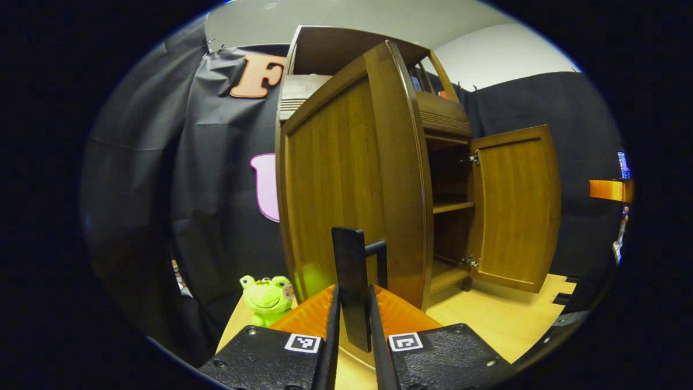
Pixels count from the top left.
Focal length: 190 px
<question>What's the range from the camera to the spot at column 504, row 135? Report lengths in cm.</question>
<answer>34.6 cm.</answer>
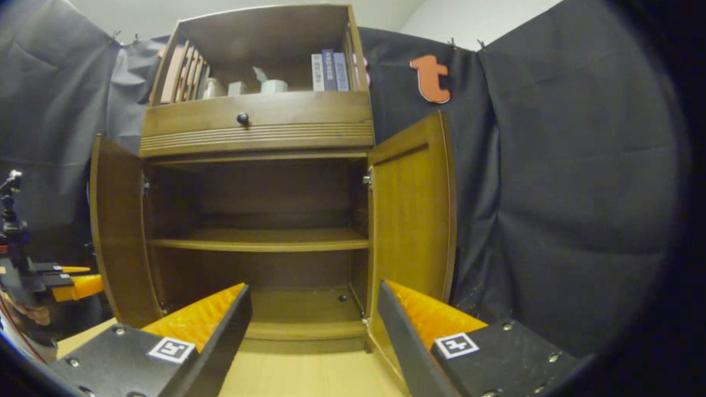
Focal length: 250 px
<question>What's the range from the camera to the spot at column 473, row 328? Report lengths in cm.</question>
<answer>9.4 cm.</answer>
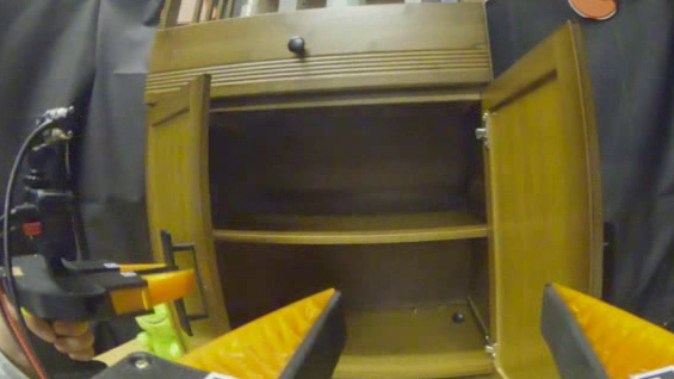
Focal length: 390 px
<question>What's the range from the camera to the spot at column 599, row 124? Report lengths in cm.</question>
<answer>79.1 cm.</answer>
